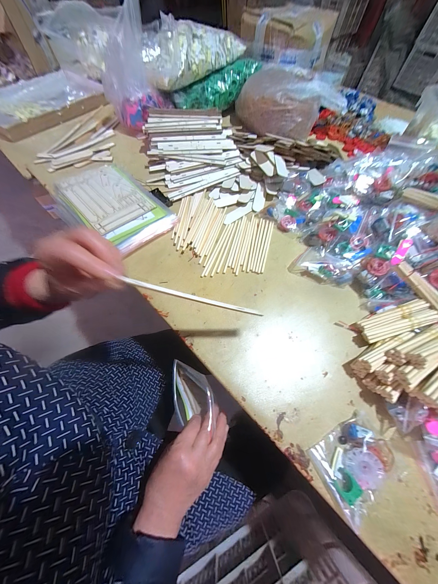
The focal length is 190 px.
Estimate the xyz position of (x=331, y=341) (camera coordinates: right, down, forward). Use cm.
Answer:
(18.8, 8.3, 32.0)

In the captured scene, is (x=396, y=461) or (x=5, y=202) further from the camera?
(x=5, y=202)

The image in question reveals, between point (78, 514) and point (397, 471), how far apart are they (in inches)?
13.66

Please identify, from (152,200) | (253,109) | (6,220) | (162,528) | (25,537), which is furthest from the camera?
(6,220)

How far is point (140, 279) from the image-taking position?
36.3 centimetres

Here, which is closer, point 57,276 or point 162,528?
point 57,276

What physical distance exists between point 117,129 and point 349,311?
2.739 feet

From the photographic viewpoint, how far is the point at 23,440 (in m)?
0.168

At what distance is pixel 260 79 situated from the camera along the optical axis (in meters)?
0.582

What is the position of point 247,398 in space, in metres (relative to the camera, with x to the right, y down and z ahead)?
(0.041, 0.153, 0.277)

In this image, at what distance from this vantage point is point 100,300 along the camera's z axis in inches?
42.18

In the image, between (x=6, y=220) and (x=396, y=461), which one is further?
(x=6, y=220)

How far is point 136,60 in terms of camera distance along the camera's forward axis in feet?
1.699

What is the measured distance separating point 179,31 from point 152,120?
0.245m

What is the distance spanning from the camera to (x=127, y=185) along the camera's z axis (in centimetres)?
44.3

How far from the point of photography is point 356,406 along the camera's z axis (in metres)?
0.277

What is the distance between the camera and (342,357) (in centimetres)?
30.8

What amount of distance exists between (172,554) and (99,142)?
2.902 feet

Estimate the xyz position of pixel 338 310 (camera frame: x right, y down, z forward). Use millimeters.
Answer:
(215, 34, 346)

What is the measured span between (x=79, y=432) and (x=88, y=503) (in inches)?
2.33

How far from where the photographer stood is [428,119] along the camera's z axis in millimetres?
479

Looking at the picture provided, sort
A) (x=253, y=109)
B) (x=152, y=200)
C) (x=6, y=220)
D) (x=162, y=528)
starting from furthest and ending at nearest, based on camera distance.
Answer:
1. (x=6, y=220)
2. (x=253, y=109)
3. (x=152, y=200)
4. (x=162, y=528)

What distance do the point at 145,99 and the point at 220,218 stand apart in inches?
16.76
